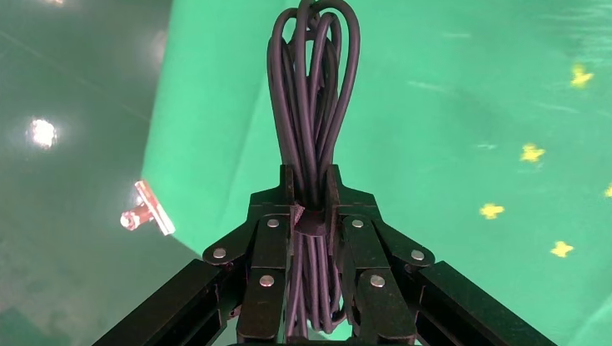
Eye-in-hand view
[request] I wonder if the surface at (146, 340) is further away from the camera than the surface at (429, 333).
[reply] no
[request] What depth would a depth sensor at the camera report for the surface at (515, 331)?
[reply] 8.4 centimetres
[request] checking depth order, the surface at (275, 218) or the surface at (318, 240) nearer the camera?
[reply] the surface at (275, 218)
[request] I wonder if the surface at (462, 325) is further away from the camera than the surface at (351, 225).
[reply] no
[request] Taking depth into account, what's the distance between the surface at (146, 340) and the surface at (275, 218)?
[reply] 5.6 centimetres
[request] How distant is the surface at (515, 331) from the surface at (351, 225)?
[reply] 5.0 centimetres
